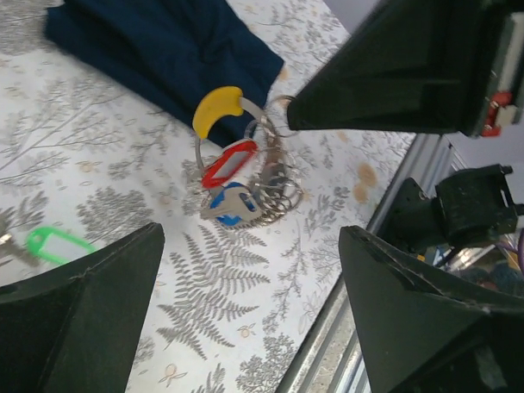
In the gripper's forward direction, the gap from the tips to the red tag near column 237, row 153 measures 5.7 centimetres.
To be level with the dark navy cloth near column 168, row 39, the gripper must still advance 25.6 centimetres.
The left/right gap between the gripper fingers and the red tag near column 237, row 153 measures 0.8 centimetres to the left.
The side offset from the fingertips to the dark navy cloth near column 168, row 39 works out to 8.7 centimetres to the left.
